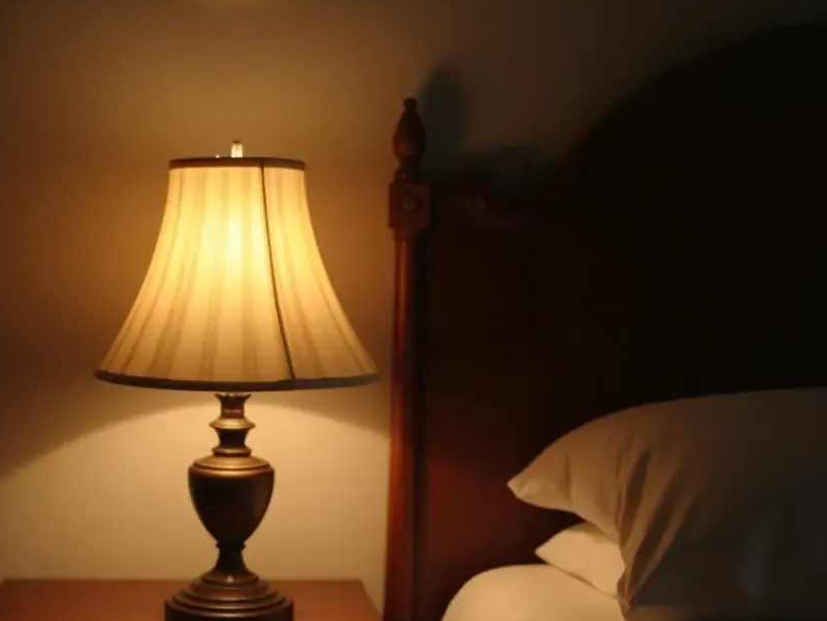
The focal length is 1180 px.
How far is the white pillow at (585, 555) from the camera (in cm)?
148.7
